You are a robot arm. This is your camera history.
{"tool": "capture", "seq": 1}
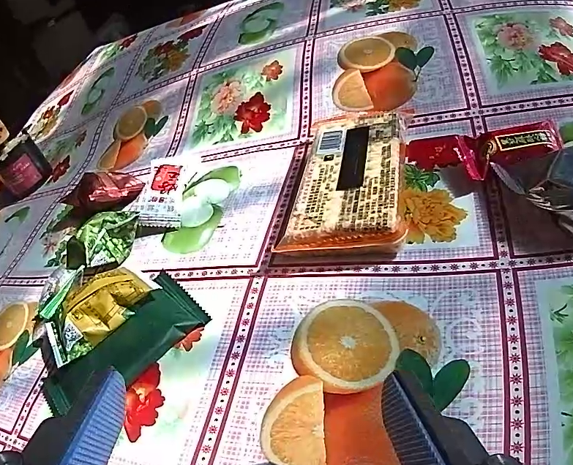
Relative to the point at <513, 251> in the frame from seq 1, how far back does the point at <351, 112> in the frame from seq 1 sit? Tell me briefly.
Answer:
The point at <351, 112> in the frame from seq 1 sits 119 millimeters further back.
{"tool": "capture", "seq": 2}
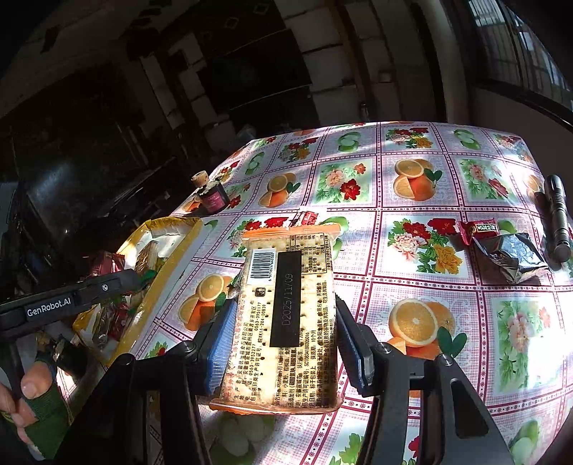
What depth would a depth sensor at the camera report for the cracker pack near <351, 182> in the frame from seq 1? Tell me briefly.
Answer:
The camera is 237 millimeters from the cracker pack near <351, 182> in the frame from seq 1.
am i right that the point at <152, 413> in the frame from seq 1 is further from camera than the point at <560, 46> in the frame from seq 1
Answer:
no
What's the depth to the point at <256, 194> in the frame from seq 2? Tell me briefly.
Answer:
Looks like 438 millimeters.
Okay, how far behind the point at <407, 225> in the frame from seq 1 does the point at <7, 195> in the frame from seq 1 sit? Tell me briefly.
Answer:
The point at <7, 195> in the frame from seq 1 sits 234 millimeters further back.
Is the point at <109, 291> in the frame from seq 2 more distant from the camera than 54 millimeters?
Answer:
yes
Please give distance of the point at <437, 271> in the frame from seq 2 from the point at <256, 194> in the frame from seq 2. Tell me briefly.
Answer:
I'd say 356 millimeters.
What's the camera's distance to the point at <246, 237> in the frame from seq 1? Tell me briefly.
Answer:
Roughly 261 millimeters from the viewpoint.
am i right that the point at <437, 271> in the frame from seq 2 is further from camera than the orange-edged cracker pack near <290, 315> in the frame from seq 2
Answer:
yes
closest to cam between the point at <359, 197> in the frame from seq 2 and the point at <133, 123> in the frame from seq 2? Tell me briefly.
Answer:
The point at <359, 197> in the frame from seq 2 is the nearer one.
